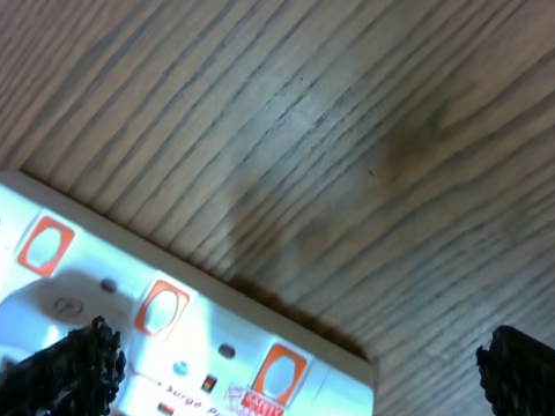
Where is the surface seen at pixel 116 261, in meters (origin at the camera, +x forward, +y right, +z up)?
(0.157, -0.065, -0.022)

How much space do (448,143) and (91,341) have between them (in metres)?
0.13

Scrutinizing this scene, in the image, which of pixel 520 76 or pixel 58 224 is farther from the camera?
pixel 58 224

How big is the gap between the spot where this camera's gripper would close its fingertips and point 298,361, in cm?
6.3

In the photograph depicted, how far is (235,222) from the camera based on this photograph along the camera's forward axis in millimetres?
166

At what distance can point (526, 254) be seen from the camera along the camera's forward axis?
0.14 m

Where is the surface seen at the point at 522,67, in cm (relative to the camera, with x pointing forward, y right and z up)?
(13.2, 9.1, 5.3)

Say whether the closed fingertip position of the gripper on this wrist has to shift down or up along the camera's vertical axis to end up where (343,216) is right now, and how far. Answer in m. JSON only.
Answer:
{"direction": "up", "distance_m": 0.031}

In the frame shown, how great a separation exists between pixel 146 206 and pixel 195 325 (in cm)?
5.8

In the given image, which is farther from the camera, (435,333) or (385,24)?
(435,333)

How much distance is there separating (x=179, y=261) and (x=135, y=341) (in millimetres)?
36

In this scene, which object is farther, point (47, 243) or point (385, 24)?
point (47, 243)

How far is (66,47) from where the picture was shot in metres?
0.17

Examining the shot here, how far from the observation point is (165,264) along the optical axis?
163 millimetres

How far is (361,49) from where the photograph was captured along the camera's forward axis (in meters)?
0.14

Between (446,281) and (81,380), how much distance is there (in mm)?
134

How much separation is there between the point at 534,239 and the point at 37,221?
20.2 cm

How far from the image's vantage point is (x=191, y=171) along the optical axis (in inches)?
6.50

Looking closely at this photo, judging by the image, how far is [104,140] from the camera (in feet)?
0.56

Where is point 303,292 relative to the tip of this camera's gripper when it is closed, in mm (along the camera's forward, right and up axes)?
(72, 4, -3)

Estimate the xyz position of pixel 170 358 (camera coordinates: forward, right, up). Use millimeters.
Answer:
(154, -42, -61)

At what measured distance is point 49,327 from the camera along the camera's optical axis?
12.7 cm

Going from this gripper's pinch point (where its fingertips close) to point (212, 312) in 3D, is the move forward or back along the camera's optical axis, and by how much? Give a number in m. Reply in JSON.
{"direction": "forward", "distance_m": 0.059}

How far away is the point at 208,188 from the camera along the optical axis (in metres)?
0.17

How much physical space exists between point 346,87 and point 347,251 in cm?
6.8
